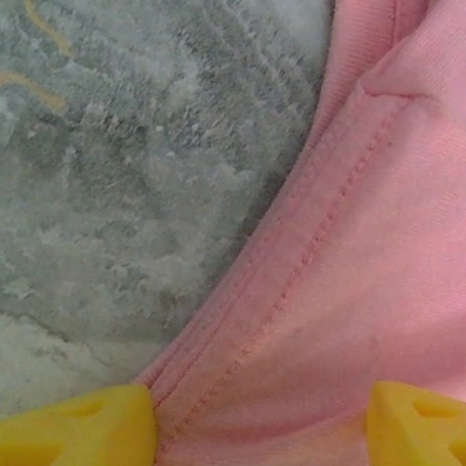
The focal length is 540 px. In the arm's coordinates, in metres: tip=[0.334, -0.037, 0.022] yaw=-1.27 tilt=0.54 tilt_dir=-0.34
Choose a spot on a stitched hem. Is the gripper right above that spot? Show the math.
Stitched hem: pixel (283, 291)
Going straight down, the gripper lands at: (242, 398)
Offset right in the image ≈ 0.007 m
Offset up in the image ≈ 0.020 m
Image right, in the arm's axes = (cos(yaw), sin(yaw)) = (cos(-1.27), sin(-1.27)) = (0.296, -0.955)
Image up, in the arm's axes = (-sin(yaw), cos(yaw)) = (0.955, 0.296)
Move = offset right × image right + offset up × image up = 0.007 × (0.296, -0.955) + 0.020 × (0.955, 0.296) = (0.021, -0.001) m
New position = tip + move = (0.334, -0.037) + (0.021, -0.001) = (0.355, -0.038) m
Length of the move = √(0.021² + (-0.001)²) = 0.021 m
Lined up (within 0.02 m)? 0.021 ≥ 0.02, so no
